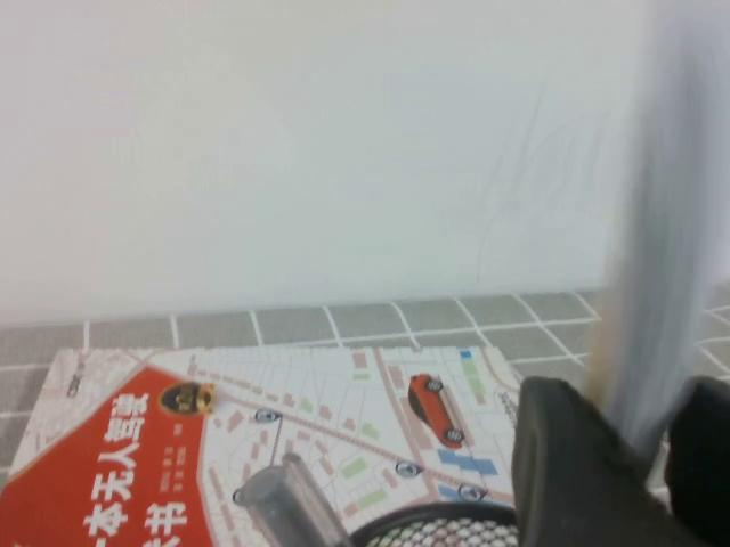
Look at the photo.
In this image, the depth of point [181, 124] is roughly 37.6 cm.
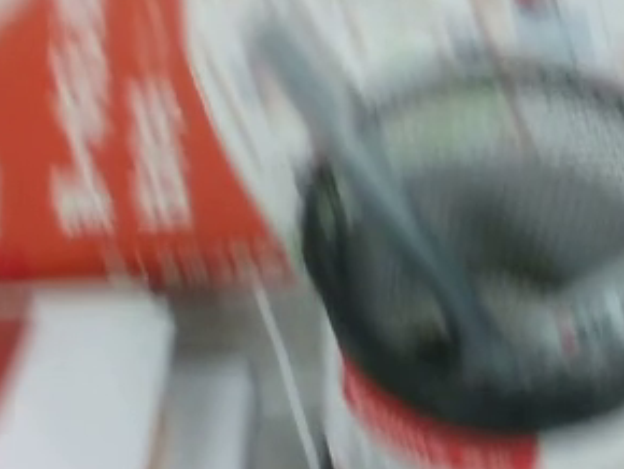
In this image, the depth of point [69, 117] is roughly 41.4 cm.
